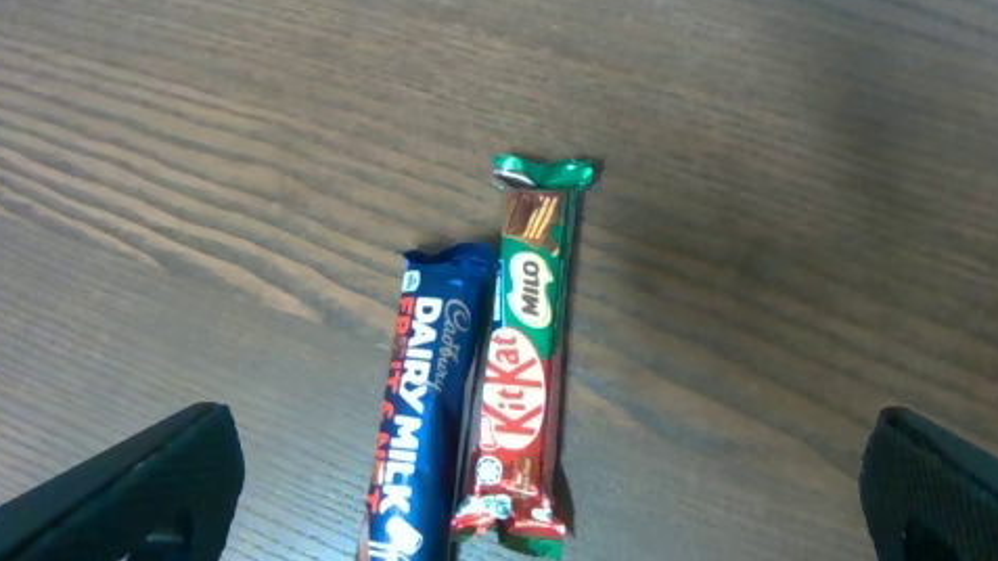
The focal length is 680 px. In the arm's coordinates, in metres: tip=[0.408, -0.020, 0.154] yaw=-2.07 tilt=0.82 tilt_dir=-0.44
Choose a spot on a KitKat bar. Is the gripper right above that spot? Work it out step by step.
KitKat bar: at (513, 459)
Where the gripper would land: (567, 451)
Gap right in the image ≈ -0.018 m
Gap up in the image ≈ -0.003 m
Image right, in the arm's axes = (cos(yaw), sin(yaw)) = (cos(-2.07), sin(-2.07)) = (-0.479, -0.878)
Image up, in the arm's axes = (-sin(yaw), cos(yaw)) = (0.878, -0.479)
Move = gap right × image right + gap up × image up = -0.018 × (-0.479, -0.878) + (-0.003) × (0.878, -0.479) = (0.006, 0.017) m
Target = tip + move = (0.408, -0.020) + (0.006, 0.017) = (0.414, -0.003) m
Distance to move = √(0.006² + 0.017²) = 0.018 m
Lined up (within 0.02 m)? 0.018 < 0.02, so yes
